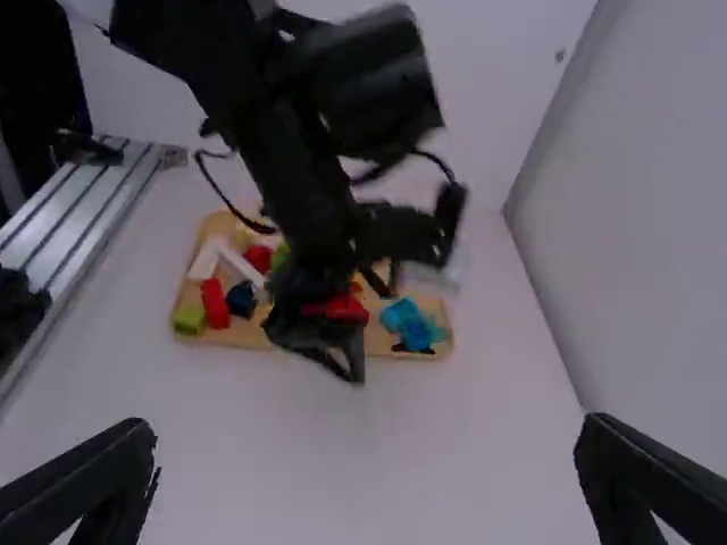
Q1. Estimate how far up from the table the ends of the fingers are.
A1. 38 centimetres

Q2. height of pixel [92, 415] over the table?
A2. 0 centimetres

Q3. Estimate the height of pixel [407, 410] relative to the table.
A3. 0 centimetres

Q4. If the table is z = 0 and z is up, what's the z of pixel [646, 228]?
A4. 21 centimetres

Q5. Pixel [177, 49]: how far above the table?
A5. 39 centimetres

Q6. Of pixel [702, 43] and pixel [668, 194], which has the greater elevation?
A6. pixel [702, 43]

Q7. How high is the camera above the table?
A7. 47 centimetres

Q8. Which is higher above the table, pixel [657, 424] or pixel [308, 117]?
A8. pixel [308, 117]

